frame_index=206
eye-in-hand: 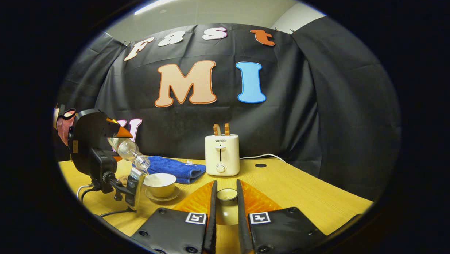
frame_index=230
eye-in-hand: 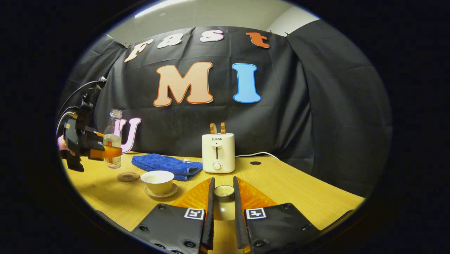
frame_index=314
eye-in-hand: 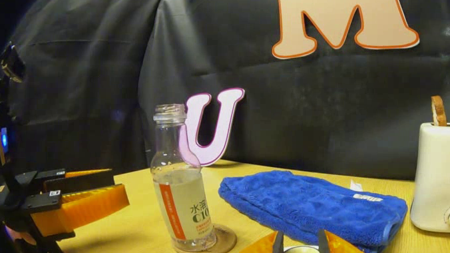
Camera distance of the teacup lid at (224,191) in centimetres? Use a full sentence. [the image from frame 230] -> The image puts the teacup lid at (224,191) at a depth of 11.1 centimeters.
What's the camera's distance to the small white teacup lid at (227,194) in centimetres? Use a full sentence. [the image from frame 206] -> The image puts the small white teacup lid at (227,194) at a depth of 11.5 centimeters.
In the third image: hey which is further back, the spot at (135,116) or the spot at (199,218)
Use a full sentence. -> For the spot at (135,116) versus the spot at (199,218), the deeper object is the spot at (135,116).
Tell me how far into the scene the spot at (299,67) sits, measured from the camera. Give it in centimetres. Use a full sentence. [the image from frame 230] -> The z-distance from the camera to the spot at (299,67) is 57.2 centimeters.
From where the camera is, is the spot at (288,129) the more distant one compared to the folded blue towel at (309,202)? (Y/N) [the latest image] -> Y
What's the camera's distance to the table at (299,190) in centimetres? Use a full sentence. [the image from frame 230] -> The table at (299,190) is at a depth of 21.2 centimeters.
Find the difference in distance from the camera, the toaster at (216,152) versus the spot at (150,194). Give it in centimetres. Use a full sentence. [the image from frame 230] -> Compared with the spot at (150,194), the toaster at (216,152) is farther from the lens by 21.6 centimeters.
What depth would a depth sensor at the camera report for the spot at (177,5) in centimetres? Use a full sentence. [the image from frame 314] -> The range from the camera to the spot at (177,5) is 90.0 centimeters.
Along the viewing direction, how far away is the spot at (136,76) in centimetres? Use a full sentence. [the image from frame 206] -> The camera is separated from the spot at (136,76) by 63.1 centimeters.
